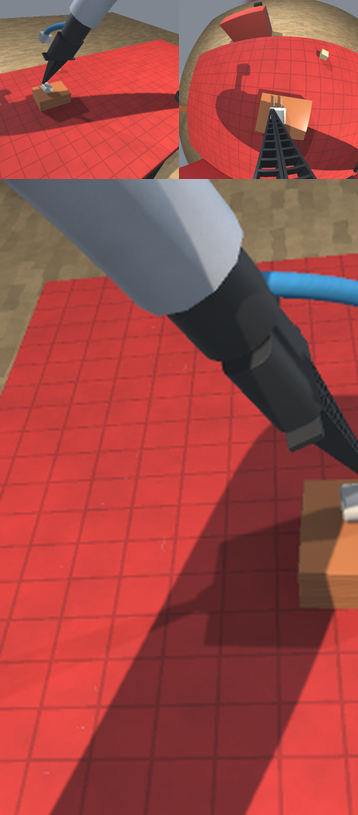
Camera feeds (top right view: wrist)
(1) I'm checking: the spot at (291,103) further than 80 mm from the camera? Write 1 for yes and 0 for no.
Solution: 1
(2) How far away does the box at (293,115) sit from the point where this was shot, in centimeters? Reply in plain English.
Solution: In this image, the depth of the box at (293,115) is roughly 13.4 cm.
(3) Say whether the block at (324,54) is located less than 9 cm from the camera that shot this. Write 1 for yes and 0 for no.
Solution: 0
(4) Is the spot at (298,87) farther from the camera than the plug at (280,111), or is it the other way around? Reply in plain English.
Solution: Between the spot at (298,87) and the plug at (280,111), the more distant from the lens is the spot at (298,87).
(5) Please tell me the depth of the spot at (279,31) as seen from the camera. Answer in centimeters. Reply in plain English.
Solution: The camera sees the spot at (279,31) at a depth of 122.6 cm.
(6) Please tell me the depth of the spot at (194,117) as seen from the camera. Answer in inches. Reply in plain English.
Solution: The spot at (194,117) is at a depth of 9.4 in.
